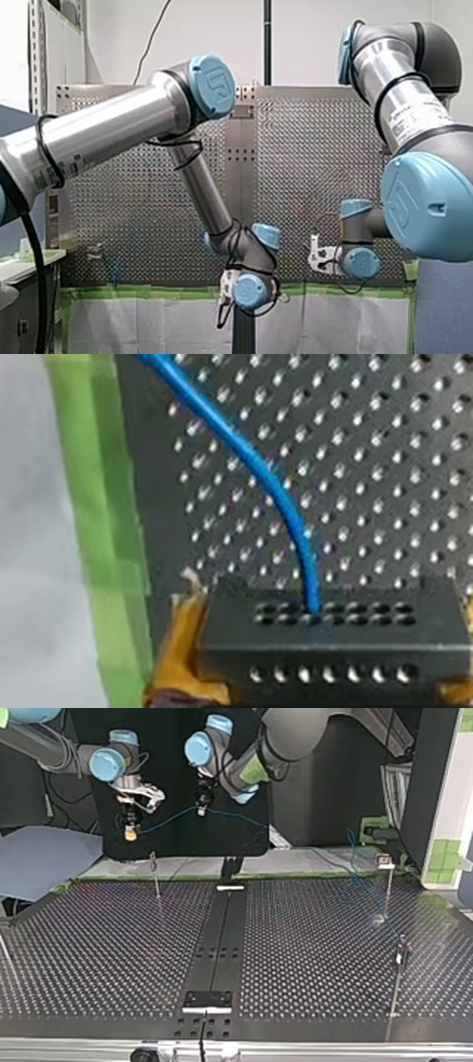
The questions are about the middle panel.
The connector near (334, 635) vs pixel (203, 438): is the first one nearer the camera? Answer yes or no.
yes
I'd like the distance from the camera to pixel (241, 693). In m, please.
0.123
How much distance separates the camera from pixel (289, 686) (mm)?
120
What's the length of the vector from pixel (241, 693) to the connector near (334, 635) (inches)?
0.7
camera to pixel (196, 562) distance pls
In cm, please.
46.5
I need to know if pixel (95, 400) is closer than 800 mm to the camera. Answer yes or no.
yes
